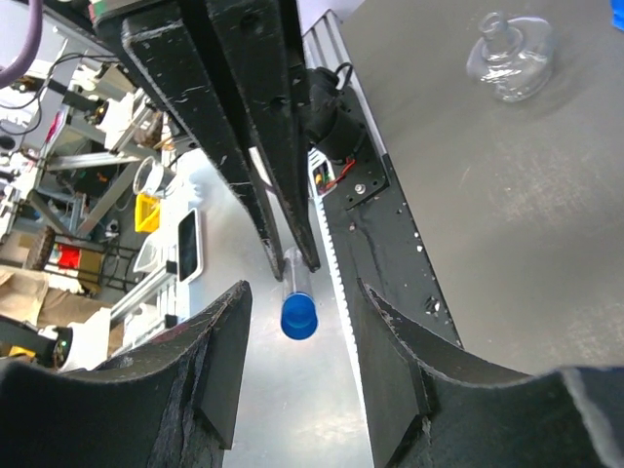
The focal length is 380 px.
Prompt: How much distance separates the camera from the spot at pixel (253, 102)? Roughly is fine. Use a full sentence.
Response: The photo places the spot at pixel (253, 102) at a depth of 147 millimetres.

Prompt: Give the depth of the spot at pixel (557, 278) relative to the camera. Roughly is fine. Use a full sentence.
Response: The spot at pixel (557, 278) appears at a camera distance of 327 millimetres.

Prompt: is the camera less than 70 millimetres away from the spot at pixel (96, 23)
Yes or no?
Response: No.

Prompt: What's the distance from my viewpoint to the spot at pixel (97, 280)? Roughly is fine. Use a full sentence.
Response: Relative to the camera, the spot at pixel (97, 280) sits at a depth of 3070 millimetres.

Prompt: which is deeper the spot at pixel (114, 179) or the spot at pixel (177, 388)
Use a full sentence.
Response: Of the spot at pixel (114, 179) and the spot at pixel (177, 388), the one with the larger depth is the spot at pixel (114, 179).

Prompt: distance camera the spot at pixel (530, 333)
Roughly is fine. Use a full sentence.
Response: The distance between the lens and the spot at pixel (530, 333) is 328 millimetres.

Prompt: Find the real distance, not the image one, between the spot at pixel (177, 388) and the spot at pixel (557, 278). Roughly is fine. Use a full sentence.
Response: In the real scene, the spot at pixel (177, 388) and the spot at pixel (557, 278) are separated by 352 millimetres, point to point.

